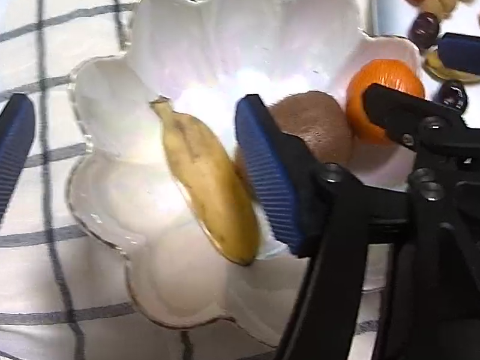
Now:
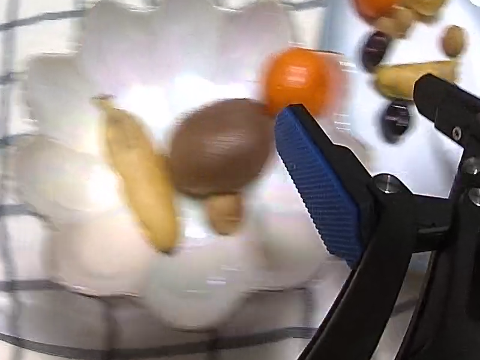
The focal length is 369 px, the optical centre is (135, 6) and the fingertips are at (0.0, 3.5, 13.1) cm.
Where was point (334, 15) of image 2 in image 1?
out of view
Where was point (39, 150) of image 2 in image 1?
[94, 165]
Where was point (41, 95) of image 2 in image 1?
[93, 102]
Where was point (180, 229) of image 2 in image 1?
[260, 239]
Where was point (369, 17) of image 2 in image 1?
out of view
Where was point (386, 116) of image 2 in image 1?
[443, 99]
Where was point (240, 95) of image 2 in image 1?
[309, 88]
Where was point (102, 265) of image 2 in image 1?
[182, 290]
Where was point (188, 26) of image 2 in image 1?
[248, 16]
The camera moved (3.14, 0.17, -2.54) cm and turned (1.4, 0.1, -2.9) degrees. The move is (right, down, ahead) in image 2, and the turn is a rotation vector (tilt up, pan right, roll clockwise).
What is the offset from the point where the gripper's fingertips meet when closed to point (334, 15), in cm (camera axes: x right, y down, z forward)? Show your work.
In image 1: out of view, so can't triangulate
Estimated depth ≈ 26.0 cm
Right of the camera ≈ 15.7 cm
Down from the camera ≈ 0.8 cm
From the fingertips = (right, down, depth) - fingertips = (15.7, 0.8, 26.0) - (0.0, 3.5, 13.1) = (15.7, -2.7, 12.9) cm
Between the fingers? no
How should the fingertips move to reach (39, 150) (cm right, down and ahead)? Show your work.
In image 1: (94, 165)
Lens distortion: too large to triangulate
Estimated depth ≈ 18.7 cm
Right of the camera ≈ -5.2 cm
Down from the camera ≈ 7.9 cm
From the fingertips = (right, down, depth) - fingertips = (-5.2, 7.9, 18.7) - (0.0, 3.5, 13.1) = (-5.2, 4.4, 5.6) cm
Between the fingers? no
